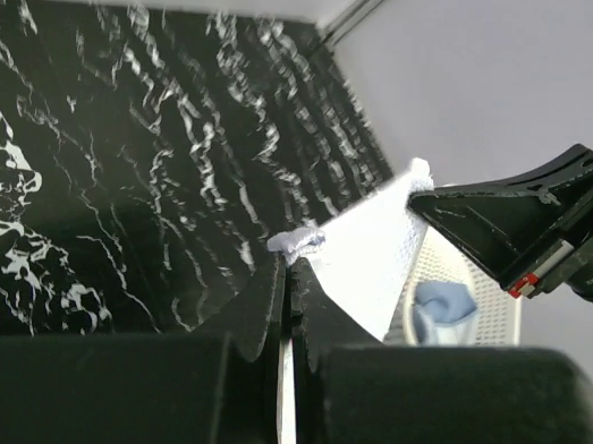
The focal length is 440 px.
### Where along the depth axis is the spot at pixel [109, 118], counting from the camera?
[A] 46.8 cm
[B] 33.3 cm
A

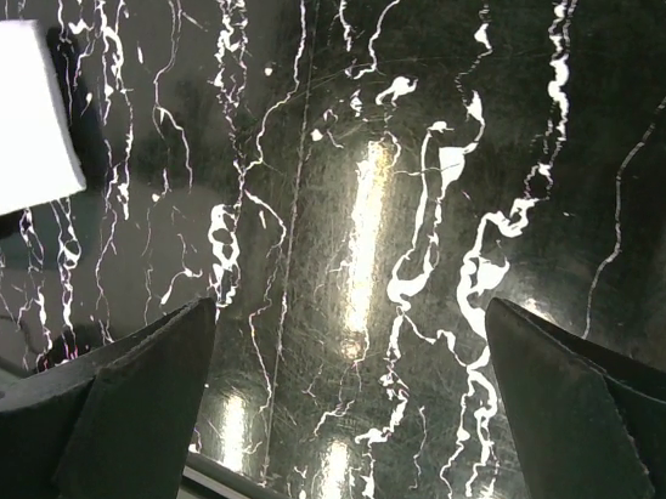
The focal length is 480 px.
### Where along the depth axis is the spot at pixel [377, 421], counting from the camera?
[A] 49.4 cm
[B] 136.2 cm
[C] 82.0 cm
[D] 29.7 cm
D

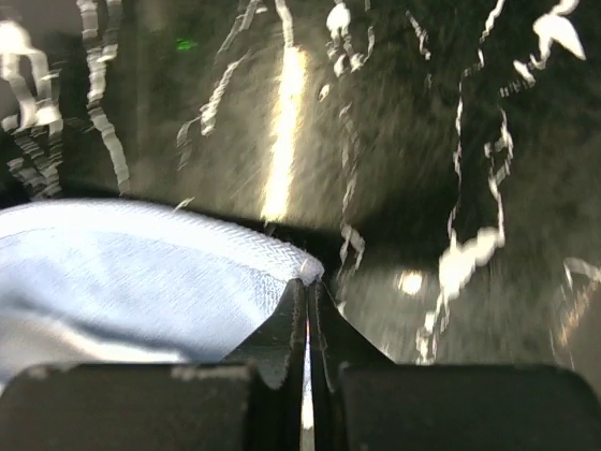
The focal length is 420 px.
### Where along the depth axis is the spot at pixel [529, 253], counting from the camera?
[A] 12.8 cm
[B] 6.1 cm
A

